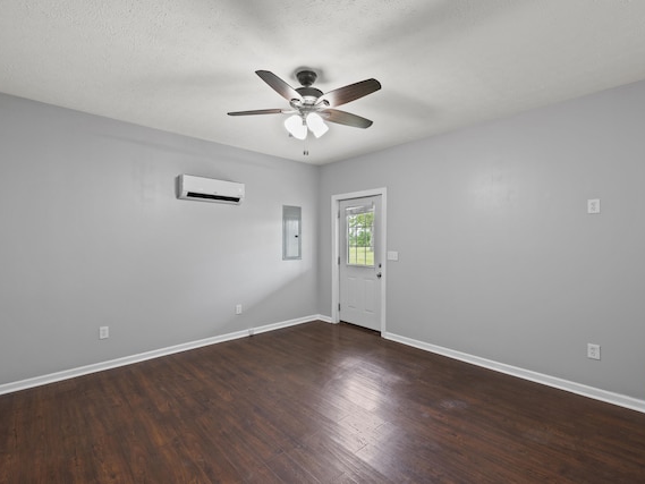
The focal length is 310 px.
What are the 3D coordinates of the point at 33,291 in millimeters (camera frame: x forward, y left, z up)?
(2765, 2655, -457)

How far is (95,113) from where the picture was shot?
309 centimetres

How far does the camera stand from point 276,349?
3.81 m

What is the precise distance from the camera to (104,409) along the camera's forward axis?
242 cm

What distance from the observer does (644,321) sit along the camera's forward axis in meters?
2.56

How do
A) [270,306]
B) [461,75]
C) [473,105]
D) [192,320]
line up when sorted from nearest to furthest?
[461,75]
[473,105]
[192,320]
[270,306]

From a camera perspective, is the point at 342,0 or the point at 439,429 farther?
the point at 439,429

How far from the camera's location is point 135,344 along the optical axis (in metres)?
3.37

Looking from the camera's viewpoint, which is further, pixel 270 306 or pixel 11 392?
pixel 270 306

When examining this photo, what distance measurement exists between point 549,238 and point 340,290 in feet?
9.44

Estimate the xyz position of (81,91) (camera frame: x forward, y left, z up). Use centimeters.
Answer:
(260, 208, 130)

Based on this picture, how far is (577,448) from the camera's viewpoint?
2.07 metres

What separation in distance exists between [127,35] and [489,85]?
269 centimetres

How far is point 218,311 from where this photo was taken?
405cm

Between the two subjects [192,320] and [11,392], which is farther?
[192,320]

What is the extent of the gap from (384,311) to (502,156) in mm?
2338

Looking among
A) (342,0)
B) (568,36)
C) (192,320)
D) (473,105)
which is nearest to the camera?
(342,0)

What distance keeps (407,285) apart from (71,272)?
3745 mm

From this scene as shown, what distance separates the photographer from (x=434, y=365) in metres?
3.40

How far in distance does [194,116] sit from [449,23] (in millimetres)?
2448

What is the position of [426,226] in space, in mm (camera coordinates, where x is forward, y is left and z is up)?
(3912, -1285, 197)

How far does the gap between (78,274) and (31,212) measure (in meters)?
0.69

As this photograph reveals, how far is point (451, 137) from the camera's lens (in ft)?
12.1
